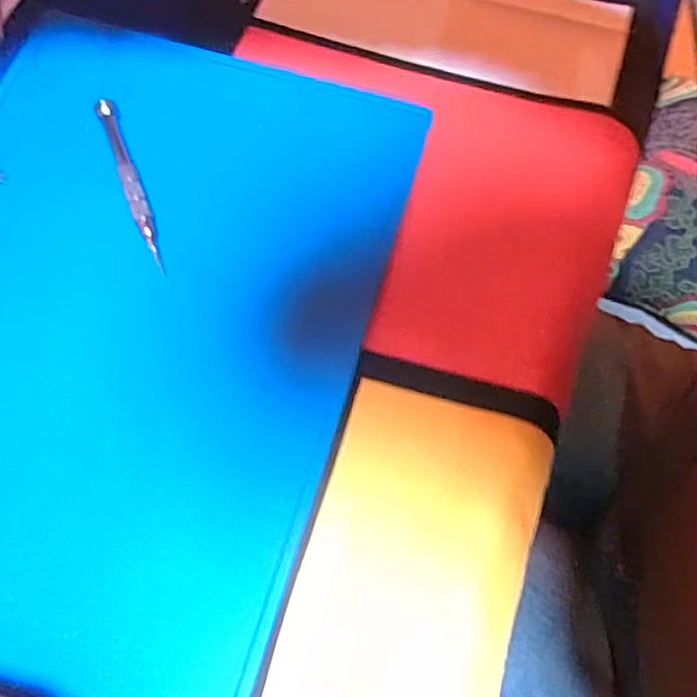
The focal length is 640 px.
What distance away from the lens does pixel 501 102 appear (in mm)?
355

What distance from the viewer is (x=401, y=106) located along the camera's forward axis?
348 mm

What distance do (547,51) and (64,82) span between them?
273mm

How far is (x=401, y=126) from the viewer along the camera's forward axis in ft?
1.143

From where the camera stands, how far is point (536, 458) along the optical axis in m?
0.295

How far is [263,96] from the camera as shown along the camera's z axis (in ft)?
1.148

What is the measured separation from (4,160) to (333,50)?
18.6 centimetres

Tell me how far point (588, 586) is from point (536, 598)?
35 millimetres

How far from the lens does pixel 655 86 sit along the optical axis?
0.391 metres

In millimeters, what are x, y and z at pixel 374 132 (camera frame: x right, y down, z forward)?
(14, -117, 349)

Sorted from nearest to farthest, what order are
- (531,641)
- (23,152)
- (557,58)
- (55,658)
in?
(55,658), (23,152), (557,58), (531,641)

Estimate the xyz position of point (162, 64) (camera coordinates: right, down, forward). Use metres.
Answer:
(-0.102, -0.156, 0.353)

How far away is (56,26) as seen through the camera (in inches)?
13.93

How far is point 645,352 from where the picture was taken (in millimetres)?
501

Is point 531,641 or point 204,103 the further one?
point 531,641

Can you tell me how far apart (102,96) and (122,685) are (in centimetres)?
28.8

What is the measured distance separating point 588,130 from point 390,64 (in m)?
0.115

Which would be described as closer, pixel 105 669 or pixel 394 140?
pixel 105 669

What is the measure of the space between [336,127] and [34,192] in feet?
0.530

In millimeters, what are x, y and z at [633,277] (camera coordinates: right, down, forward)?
(468, -116, 1052)

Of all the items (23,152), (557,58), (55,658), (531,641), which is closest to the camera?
(55,658)

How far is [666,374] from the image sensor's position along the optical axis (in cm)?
47.8
